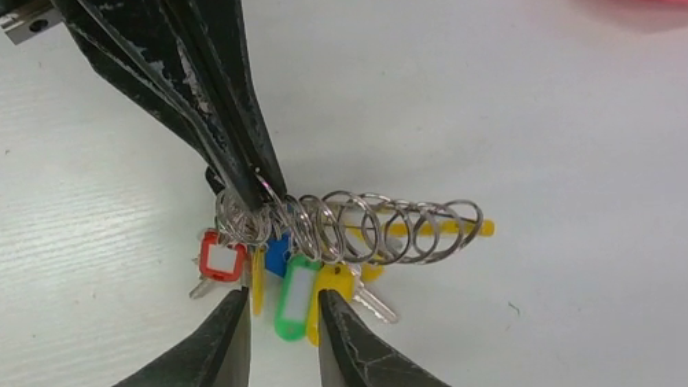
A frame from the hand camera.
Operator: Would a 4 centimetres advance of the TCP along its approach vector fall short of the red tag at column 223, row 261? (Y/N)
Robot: Y
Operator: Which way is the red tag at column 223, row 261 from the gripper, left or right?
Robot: left
